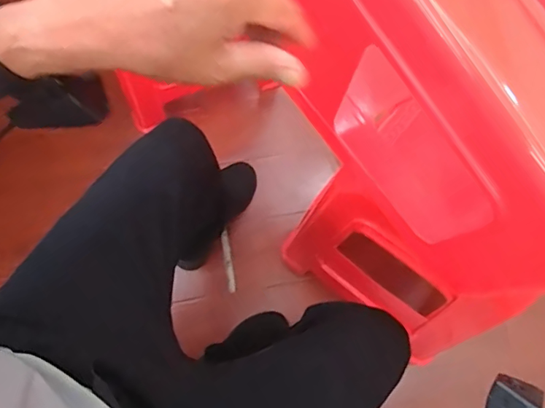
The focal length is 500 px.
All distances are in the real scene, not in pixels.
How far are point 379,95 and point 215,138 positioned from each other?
616 mm

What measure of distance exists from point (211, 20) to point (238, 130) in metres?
0.912

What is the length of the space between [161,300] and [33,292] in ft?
0.457

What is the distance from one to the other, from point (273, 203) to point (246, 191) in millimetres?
72

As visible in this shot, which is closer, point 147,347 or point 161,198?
point 147,347

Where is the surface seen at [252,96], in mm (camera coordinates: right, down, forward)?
(-47, -259, 1193)

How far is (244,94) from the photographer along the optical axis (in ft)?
3.922

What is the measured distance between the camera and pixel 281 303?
3.426ft

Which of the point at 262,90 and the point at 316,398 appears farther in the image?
the point at 262,90

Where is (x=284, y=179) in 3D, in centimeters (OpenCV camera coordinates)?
(2.9, -5.7, 114.8)

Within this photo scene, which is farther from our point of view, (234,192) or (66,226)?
(234,192)

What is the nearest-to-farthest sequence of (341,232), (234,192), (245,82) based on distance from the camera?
(341,232)
(234,192)
(245,82)

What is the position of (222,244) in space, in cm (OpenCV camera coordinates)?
(-11.0, 8.9, 109.7)

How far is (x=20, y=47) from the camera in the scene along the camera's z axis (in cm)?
27.7

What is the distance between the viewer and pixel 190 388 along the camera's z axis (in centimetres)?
54.9

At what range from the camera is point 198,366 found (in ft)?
1.863

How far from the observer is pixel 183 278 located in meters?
1.071

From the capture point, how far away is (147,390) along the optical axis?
524mm

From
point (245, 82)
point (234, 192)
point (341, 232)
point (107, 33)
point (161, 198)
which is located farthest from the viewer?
point (245, 82)

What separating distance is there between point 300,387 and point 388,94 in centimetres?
37.2

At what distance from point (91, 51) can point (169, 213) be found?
338mm

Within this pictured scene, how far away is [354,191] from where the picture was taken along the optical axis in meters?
0.635

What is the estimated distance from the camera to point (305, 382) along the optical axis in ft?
1.921
